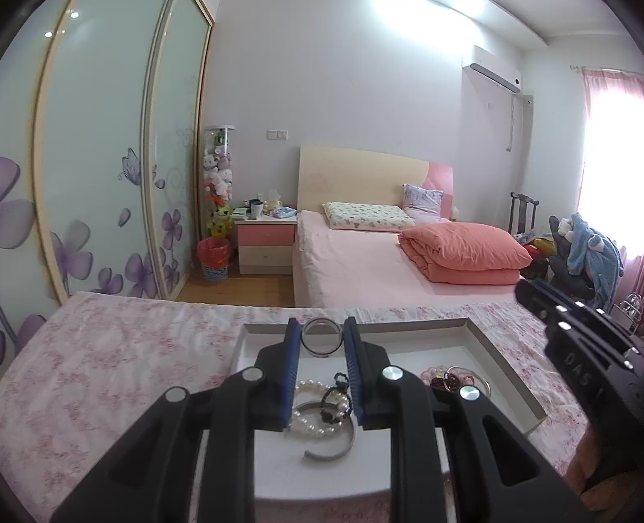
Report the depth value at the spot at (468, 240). Around 116.0 cm
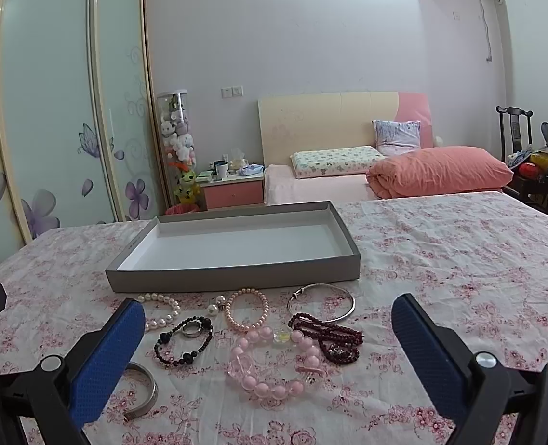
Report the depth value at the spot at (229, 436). Around 17.3 cm
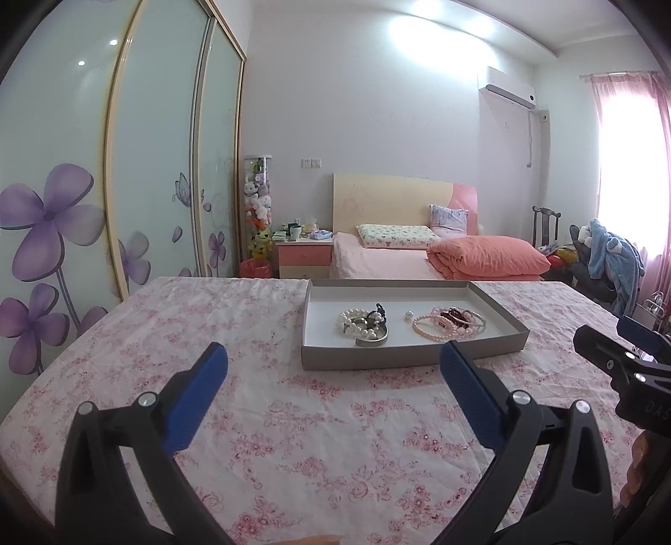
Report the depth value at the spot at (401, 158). Around 221.5 cm
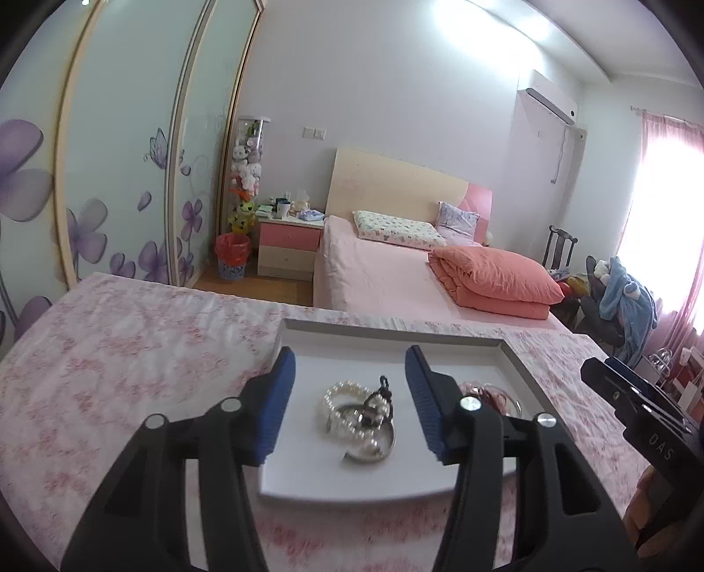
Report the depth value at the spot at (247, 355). Around 28.8 cm
